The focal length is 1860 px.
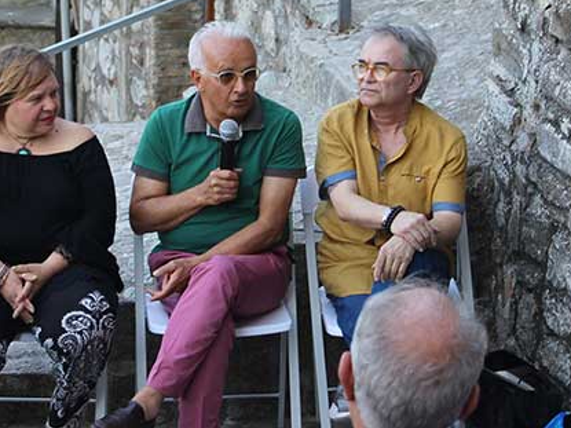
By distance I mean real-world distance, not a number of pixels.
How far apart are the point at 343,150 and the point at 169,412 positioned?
1.00 meters

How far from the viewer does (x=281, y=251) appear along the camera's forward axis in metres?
4.80

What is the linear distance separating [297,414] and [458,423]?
83.1 inches

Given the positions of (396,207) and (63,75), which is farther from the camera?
(63,75)

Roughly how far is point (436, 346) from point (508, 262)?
244 centimetres

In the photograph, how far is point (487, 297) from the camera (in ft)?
16.9

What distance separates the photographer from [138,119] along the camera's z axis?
9373mm

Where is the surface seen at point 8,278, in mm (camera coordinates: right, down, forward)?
(-688, 162, 4611)

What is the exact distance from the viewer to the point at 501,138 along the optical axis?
5.05 m

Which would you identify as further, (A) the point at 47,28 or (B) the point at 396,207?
(A) the point at 47,28

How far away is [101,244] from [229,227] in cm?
33

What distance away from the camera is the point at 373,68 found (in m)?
4.65

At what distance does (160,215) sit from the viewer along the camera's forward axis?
15.6ft

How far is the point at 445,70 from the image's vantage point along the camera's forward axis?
5.82m

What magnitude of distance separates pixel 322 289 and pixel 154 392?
60 cm

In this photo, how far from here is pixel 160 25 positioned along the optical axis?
347 inches

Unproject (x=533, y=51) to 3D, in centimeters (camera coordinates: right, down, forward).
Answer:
(64, -42, 482)

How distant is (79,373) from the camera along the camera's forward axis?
4698 millimetres

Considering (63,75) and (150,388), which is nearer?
(150,388)

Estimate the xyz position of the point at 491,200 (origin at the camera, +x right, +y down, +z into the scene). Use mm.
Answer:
(557, -38, 5087)

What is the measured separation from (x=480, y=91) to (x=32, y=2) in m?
7.30
